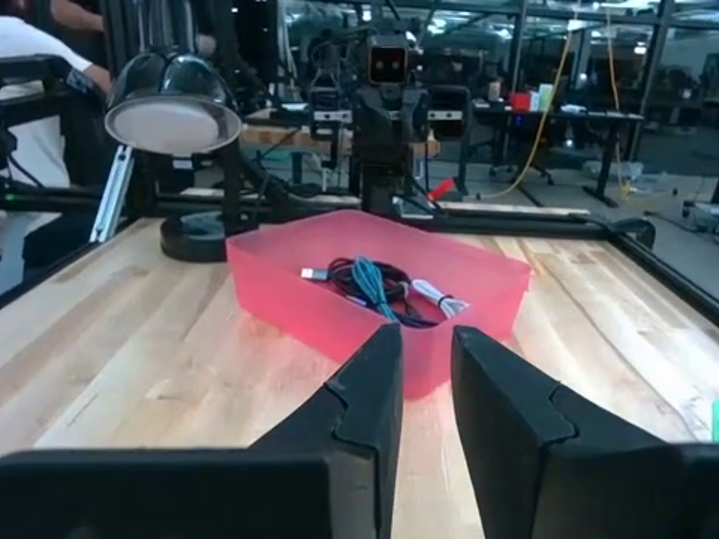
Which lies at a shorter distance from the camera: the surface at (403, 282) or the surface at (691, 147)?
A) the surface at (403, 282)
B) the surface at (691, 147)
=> A
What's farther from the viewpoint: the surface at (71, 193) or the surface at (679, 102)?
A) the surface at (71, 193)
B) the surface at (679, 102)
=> B
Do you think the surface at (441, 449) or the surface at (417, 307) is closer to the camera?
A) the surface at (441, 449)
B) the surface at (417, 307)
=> A
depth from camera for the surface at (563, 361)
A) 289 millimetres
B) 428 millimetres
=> B
